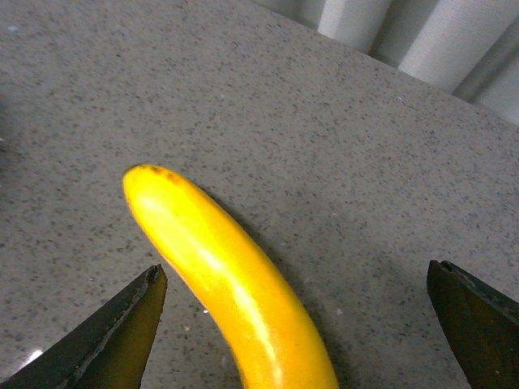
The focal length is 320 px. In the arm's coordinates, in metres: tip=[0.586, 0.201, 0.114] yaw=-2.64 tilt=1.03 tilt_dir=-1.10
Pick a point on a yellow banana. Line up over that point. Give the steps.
Yellow banana: at (271, 334)
Where the gripper would land: (272, 297)
Offset right in the picture: about -0.001 m
Offset up in the picture: about -0.014 m
Picture right, in the arm's axes = (cos(yaw), sin(yaw)) = (cos(-2.64), sin(-2.64)) = (-0.877, -0.481)
Picture up, in the arm's axes = (-sin(yaw), cos(yaw)) = (0.481, -0.877)
Move = offset right * picture right + offset up * picture up = -0.001 * (-0.877, -0.481) + (-0.014) * (0.481, -0.877) = (-0.006, 0.013) m
Target = tip + move = (0.586, 0.201) + (-0.006, 0.013) = (0.580, 0.214) m
Length of the move = sqrt((-0.006)^2 + 0.013^2) = 0.014 m
Already lined up (within 0.02 m)? 0.014 < 0.02, so yes
